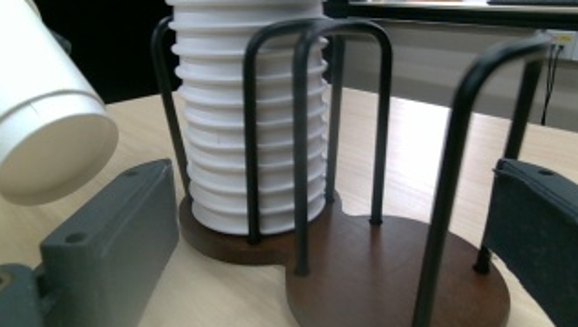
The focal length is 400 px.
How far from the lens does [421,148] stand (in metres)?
0.388

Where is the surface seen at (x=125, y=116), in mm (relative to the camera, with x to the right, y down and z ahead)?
(-202, -59, 494)

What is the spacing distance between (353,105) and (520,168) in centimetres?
44.3

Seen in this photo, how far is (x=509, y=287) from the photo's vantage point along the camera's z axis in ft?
0.666

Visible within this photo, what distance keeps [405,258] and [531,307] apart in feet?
0.204

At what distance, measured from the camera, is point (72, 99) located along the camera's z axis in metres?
0.183

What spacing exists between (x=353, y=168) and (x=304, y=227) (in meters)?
0.164

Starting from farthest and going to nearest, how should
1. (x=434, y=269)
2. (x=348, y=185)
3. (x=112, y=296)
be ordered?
(x=348, y=185) → (x=434, y=269) → (x=112, y=296)

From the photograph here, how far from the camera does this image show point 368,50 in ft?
5.518

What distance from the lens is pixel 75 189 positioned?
0.216 metres

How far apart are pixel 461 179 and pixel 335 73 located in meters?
0.160

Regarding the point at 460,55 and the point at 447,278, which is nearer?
the point at 447,278

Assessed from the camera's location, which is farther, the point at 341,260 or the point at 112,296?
the point at 341,260

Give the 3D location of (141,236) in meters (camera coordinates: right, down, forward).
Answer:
(-0.029, 0.014, 0.078)

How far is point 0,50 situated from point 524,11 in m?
1.230

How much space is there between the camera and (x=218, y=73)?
0.641ft

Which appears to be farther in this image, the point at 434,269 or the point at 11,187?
the point at 11,187

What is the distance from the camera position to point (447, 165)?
0.120m

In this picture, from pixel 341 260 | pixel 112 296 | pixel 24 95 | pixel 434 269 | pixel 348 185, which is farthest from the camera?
pixel 348 185

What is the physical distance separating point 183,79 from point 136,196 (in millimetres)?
142

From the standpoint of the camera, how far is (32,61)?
7.08 inches

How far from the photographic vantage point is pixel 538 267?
8.3cm

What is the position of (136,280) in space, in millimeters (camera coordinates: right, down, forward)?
(-29, 22, 76)
